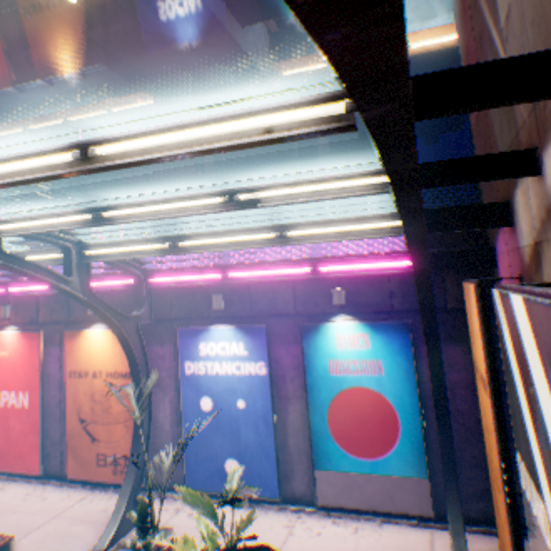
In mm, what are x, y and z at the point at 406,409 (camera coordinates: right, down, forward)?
(2936, 3032, 13931)

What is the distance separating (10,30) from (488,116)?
601 inches

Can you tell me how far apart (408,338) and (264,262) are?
155 inches

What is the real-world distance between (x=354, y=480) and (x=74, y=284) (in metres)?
8.23

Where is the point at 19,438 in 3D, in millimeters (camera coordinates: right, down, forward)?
(-8210, 5129, 16814)

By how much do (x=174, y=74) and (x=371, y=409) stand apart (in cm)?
1108

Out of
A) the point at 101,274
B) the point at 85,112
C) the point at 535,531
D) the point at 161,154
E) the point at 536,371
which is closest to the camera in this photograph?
the point at 536,371

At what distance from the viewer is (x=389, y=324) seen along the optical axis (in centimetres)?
1398

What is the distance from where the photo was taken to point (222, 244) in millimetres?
10943

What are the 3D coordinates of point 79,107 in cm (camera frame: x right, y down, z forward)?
(-869, -743, 2185)

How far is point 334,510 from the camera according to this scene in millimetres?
14457

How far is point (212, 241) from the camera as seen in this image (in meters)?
10.9

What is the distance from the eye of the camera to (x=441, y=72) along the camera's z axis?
3607 mm

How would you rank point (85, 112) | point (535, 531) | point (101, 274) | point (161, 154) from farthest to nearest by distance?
point (85, 112), point (101, 274), point (535, 531), point (161, 154)

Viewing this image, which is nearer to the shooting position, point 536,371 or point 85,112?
point 536,371

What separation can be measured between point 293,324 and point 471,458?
192 inches

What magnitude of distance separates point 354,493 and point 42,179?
39.5ft

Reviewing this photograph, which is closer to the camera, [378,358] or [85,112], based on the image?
[378,358]

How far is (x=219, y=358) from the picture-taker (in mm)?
15091

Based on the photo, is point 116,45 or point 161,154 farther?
point 116,45

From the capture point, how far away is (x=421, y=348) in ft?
45.8

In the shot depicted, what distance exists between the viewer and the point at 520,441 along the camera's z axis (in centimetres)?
460

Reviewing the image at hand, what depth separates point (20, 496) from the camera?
15544mm
